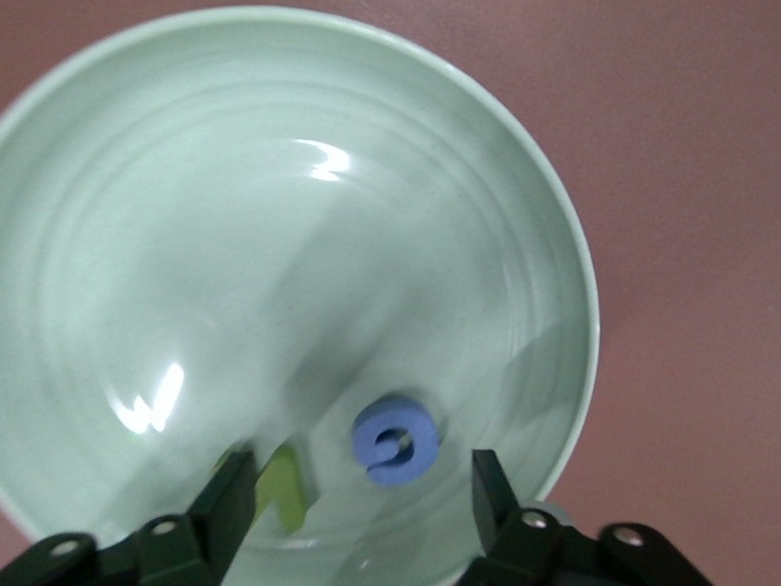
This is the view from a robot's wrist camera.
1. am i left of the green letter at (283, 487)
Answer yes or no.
no
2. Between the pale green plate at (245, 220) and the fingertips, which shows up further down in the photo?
the fingertips
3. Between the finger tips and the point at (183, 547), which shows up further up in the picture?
the finger tips
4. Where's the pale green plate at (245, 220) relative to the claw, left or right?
left
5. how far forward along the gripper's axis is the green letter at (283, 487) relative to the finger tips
0.7 cm
